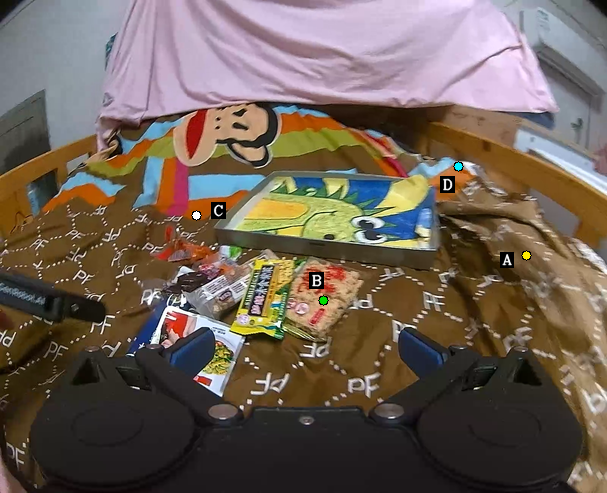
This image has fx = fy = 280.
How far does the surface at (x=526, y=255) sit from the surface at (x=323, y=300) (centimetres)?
24.9 cm
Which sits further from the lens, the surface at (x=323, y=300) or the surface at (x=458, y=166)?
the surface at (x=458, y=166)
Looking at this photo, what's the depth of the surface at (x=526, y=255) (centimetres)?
25.9 cm
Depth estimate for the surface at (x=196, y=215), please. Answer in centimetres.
54.7 cm
